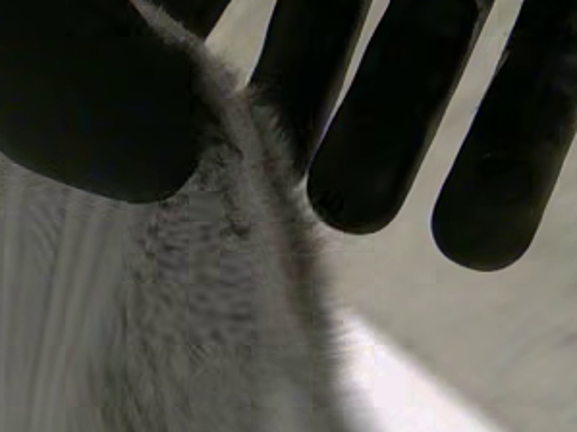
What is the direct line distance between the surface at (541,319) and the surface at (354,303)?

163 mm

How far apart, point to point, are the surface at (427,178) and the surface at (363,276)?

108 mm

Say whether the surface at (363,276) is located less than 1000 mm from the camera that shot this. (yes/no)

yes

